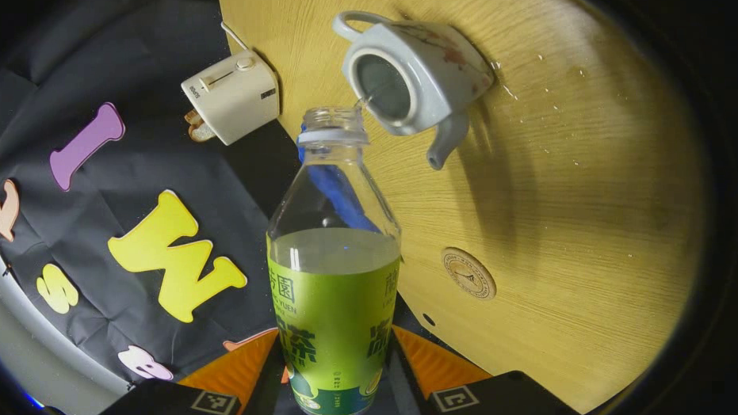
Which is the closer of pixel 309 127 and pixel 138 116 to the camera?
pixel 309 127

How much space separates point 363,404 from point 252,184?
0.549 metres

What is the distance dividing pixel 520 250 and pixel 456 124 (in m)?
0.152

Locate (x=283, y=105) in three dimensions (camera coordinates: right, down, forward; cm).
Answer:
(-16.2, -23.6, 45.0)

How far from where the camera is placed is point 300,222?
3.52 inches

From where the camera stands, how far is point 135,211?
0.431 meters

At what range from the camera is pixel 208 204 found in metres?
0.505

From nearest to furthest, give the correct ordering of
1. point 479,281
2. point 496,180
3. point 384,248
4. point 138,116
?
point 384,248, point 496,180, point 479,281, point 138,116

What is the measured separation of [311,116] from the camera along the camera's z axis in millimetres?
99

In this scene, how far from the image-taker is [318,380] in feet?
0.297

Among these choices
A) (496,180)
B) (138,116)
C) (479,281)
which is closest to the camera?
(496,180)

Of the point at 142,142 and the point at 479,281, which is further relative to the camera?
the point at 142,142

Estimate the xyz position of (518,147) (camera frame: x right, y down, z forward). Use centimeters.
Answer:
(10.4, -4.8, 14.9)

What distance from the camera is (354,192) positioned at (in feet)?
0.321

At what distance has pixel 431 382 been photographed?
74mm

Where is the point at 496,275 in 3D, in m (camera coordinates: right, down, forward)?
(0.151, 0.084, 0.259)

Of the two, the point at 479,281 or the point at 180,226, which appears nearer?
the point at 479,281

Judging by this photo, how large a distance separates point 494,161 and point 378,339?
0.161 metres

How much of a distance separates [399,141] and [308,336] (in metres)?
0.228

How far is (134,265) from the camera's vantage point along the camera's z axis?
1.396ft

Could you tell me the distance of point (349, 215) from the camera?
0.305ft

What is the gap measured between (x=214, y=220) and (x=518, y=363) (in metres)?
0.733

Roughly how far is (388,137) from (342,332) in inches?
9.16
